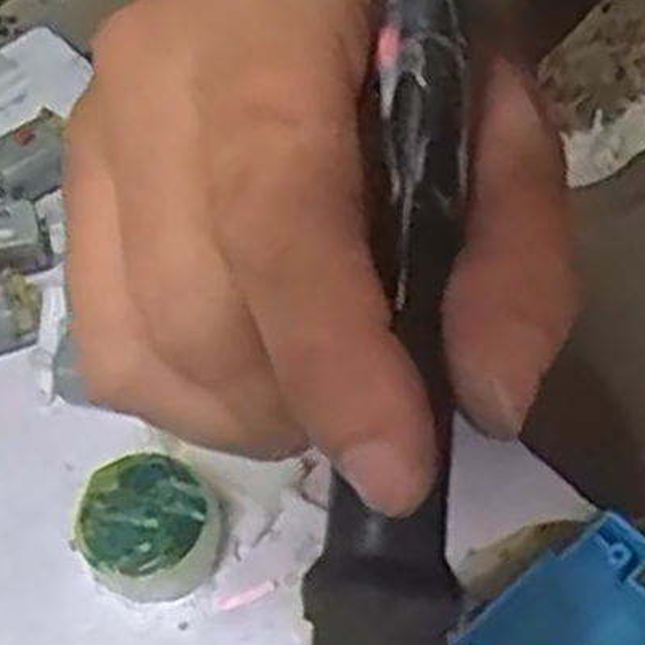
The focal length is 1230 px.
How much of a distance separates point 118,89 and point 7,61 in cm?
22.4

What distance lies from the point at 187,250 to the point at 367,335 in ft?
0.111

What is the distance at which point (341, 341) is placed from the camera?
161 mm

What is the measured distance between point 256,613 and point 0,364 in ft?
0.339

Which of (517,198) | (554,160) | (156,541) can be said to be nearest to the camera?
(517,198)

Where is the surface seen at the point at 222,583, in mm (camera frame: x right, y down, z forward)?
(-24, 63, 292)

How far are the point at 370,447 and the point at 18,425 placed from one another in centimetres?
18.6

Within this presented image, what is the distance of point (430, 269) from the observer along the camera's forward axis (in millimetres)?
184

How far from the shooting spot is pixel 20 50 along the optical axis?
16.13 inches

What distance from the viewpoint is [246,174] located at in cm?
16.4

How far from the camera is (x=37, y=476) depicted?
314 millimetres

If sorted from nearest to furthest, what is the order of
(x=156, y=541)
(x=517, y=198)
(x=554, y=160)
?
(x=517, y=198) < (x=554, y=160) < (x=156, y=541)

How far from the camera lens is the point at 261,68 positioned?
0.170 metres

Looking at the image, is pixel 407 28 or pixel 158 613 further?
pixel 158 613

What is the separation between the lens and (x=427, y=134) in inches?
7.24

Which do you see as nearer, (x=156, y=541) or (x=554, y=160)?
(x=554, y=160)

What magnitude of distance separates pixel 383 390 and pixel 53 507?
17.0 centimetres

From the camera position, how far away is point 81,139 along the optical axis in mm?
205

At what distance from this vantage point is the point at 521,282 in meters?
0.176

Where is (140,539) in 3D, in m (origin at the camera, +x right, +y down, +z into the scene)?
(-0.042, 0.050, 0.283)

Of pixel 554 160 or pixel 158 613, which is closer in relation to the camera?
pixel 554 160

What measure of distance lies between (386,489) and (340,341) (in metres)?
0.021

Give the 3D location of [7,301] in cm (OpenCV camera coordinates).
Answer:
(-8.4, -0.5, 32.9)
